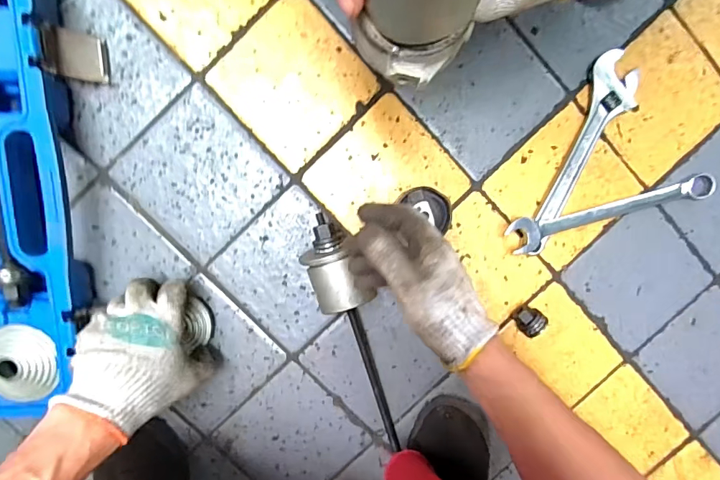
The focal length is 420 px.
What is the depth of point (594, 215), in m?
0.505
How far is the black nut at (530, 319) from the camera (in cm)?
52.1
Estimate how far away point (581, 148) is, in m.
0.496
